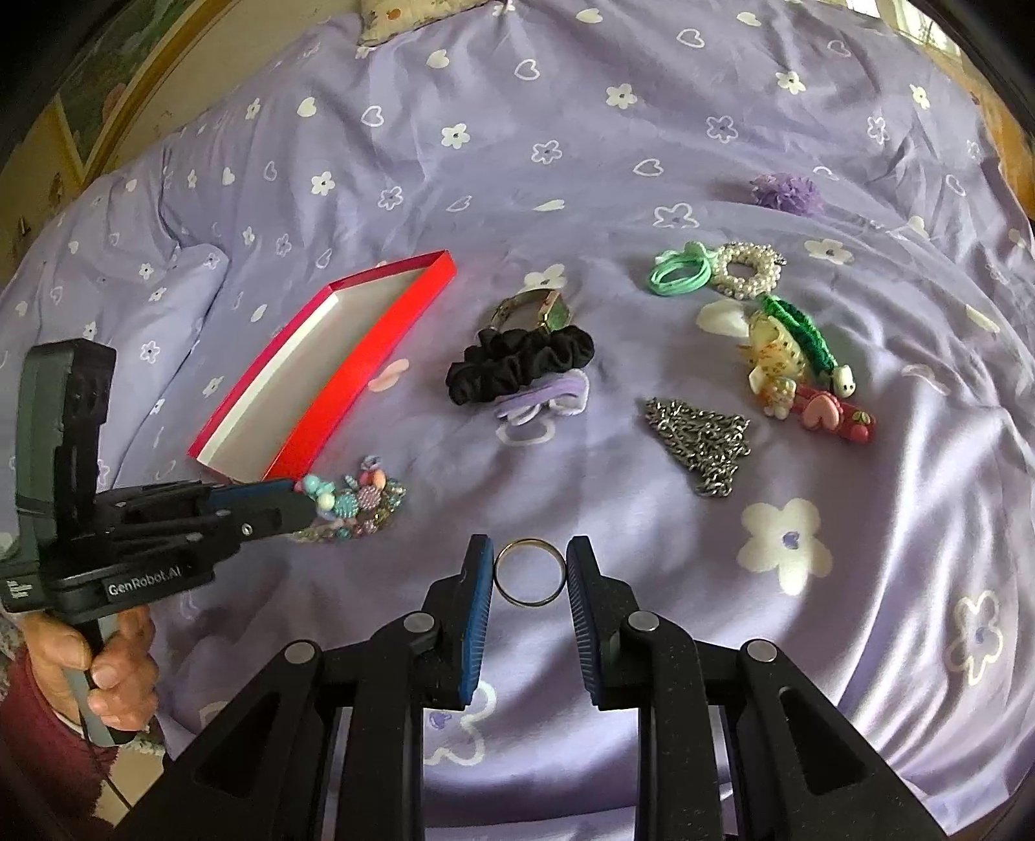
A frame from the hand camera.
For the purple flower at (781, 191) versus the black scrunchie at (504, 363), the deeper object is the purple flower.
